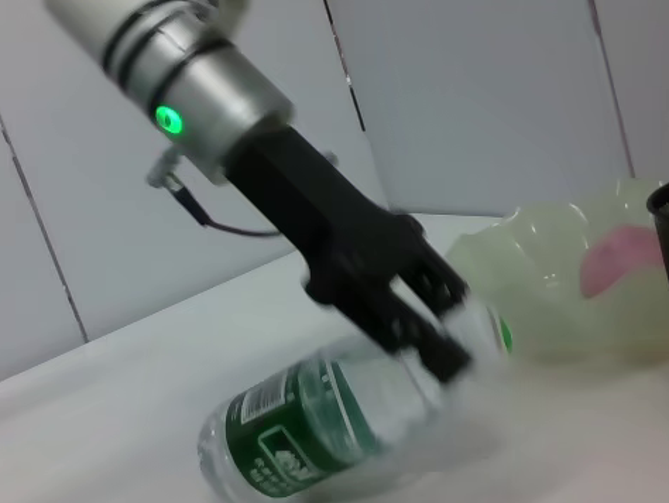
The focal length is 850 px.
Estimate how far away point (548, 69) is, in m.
0.75
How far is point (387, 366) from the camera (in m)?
0.41
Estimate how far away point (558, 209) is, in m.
0.66
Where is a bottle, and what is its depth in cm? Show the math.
Position in the image: (345, 406)
Opposite edges: (287, 369), (345, 470)
Size in the image = sqrt((345 - 287)^2 + (470 - 369)^2) = 116 px
Physical size ≈ 5.7 cm
Distance = focal length * physical size / size in the image = 850 * 5.7 / 116 = 41.8 cm
